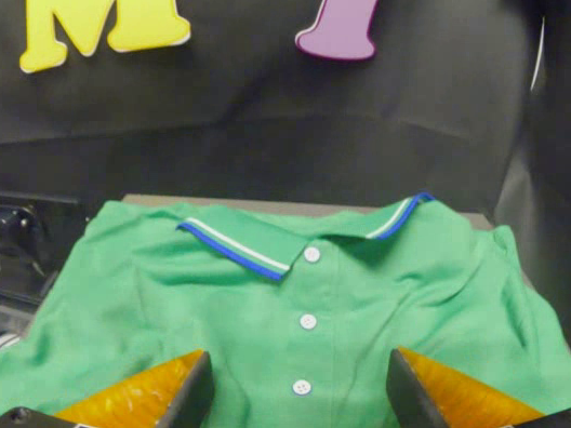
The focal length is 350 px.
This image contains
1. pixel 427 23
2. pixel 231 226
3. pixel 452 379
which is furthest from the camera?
pixel 427 23

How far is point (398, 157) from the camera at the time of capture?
668 mm

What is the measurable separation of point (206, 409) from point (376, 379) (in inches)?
3.11

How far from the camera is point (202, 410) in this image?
0.376 ft

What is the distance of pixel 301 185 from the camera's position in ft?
2.322

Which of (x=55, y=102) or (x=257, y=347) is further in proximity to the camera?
(x=55, y=102)

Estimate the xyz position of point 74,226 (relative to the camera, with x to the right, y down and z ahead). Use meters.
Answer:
(-0.255, 0.016, 0.364)

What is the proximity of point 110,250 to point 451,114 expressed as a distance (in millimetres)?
648

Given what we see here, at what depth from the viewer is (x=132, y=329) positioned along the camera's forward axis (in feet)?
0.539

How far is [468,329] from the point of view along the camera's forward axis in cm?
15.5

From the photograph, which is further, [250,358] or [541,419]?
[250,358]

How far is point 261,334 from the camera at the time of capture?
0.543ft

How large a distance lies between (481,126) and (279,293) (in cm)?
64.3

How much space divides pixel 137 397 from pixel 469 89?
73.1 centimetres

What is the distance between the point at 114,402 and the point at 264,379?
7.5 centimetres

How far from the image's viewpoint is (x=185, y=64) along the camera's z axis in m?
0.557

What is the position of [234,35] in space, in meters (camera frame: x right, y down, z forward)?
(-0.096, -0.363, 0.535)

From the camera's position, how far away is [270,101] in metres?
0.619

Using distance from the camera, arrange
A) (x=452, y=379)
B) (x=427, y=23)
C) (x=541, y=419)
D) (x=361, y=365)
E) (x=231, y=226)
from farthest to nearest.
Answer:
1. (x=427, y=23)
2. (x=231, y=226)
3. (x=361, y=365)
4. (x=452, y=379)
5. (x=541, y=419)

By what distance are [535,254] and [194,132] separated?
0.705m

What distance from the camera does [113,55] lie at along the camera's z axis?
20.46 inches

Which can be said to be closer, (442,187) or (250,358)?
(250,358)

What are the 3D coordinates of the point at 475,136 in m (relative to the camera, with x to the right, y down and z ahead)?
(0.389, -0.186, 0.627)
